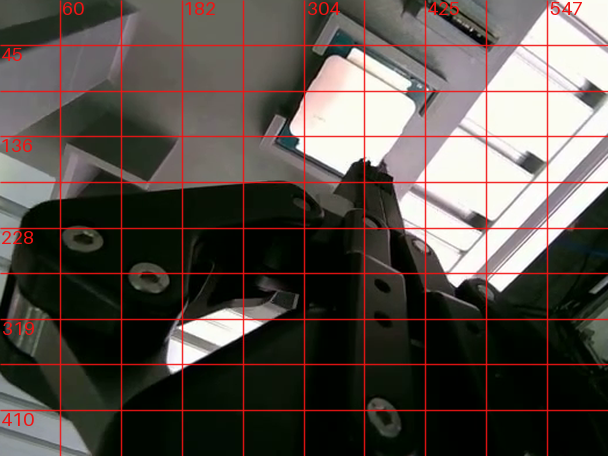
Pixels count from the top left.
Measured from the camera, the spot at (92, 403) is 6.8 cm away.
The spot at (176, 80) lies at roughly 20.1 cm from the camera.
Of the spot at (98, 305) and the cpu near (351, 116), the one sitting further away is the cpu near (351, 116).
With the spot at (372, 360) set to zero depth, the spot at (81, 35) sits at 7.8 cm.
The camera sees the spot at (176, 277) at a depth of 7.8 cm.
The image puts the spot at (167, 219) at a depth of 9.1 cm.
